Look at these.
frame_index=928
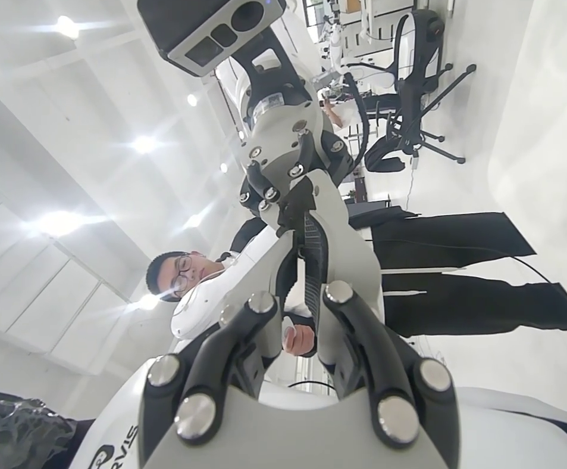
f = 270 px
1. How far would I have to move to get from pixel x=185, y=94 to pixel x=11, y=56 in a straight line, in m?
2.62 meters.
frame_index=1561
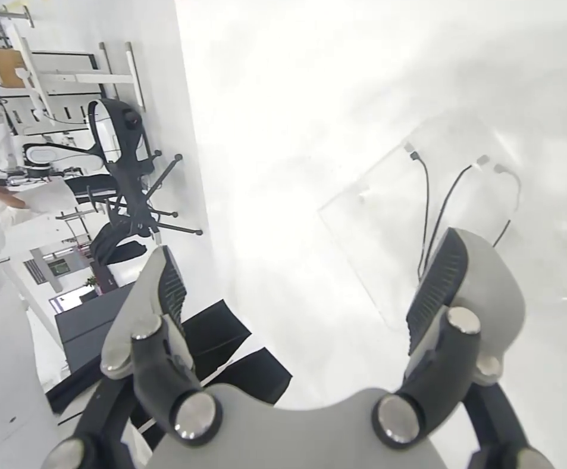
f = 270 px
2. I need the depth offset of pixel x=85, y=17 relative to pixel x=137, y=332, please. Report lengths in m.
2.48 meters.
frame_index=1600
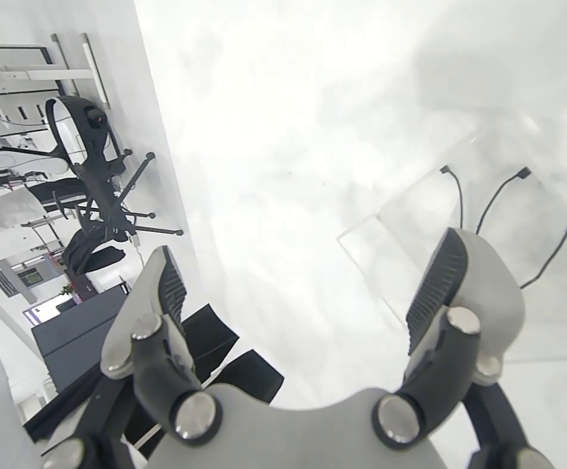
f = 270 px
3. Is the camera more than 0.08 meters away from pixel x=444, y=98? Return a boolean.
True
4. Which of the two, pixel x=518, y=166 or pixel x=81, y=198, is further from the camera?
Pixel x=81, y=198.
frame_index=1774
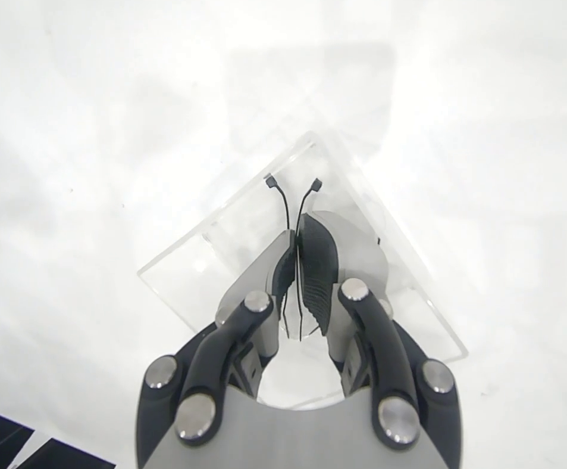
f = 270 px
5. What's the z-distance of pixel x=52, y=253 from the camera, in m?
0.18 meters.
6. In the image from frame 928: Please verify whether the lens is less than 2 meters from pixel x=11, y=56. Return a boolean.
False
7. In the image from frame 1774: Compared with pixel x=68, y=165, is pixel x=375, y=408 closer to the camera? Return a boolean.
True
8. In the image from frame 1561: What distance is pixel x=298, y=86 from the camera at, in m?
0.20 meters.
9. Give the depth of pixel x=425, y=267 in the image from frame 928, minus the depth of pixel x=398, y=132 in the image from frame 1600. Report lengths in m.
0.59 meters.
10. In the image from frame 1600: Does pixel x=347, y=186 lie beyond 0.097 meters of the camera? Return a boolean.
True
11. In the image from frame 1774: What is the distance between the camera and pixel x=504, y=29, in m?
0.08 meters.
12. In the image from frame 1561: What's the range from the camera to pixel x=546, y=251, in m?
0.12 meters.
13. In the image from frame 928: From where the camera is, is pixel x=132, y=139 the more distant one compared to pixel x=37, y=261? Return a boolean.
True
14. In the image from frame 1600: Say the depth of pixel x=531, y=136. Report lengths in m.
0.10 meters.
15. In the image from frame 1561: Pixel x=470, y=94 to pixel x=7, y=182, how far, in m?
3.09 meters.
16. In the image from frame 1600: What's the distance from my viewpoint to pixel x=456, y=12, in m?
0.10 meters.
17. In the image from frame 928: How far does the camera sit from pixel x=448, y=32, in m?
2.04 meters.
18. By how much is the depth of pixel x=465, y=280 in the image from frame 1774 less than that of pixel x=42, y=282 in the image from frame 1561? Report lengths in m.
4.75 meters.
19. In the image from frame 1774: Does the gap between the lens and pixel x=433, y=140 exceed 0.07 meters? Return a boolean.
True
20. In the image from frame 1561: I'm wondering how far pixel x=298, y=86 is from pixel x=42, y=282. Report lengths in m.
6.30 meters.
